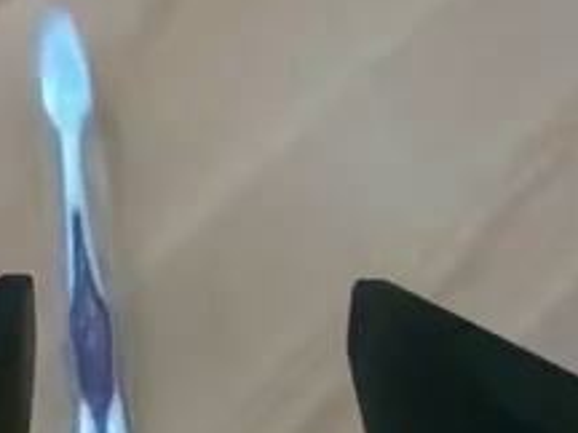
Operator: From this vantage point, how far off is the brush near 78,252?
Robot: 246 millimeters
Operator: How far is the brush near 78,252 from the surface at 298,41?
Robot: 94 millimeters
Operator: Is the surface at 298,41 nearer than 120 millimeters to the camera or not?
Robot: no
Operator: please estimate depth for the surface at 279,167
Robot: 266 millimeters
